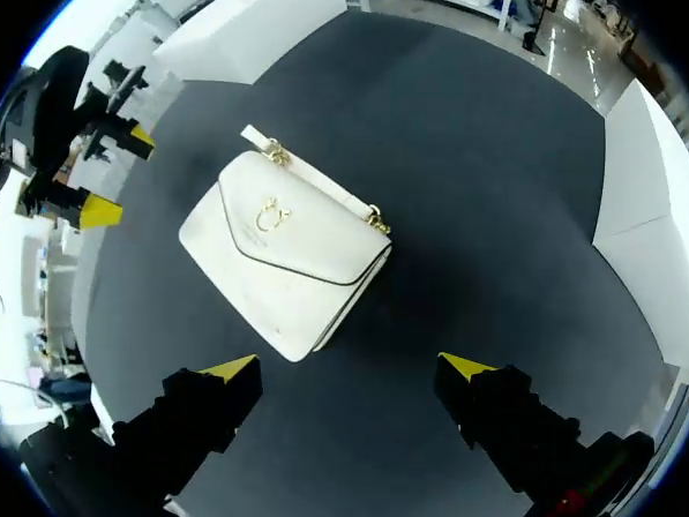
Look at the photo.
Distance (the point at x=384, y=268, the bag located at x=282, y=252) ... 10.1 cm
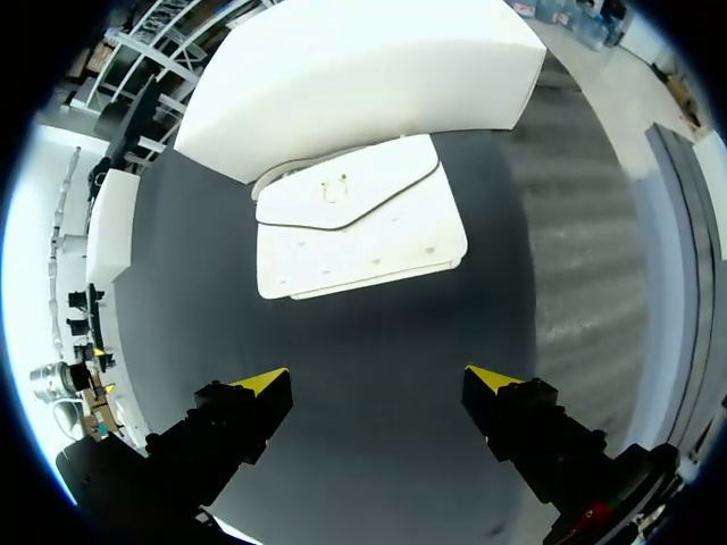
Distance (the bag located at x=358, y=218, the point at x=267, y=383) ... 15.0 cm
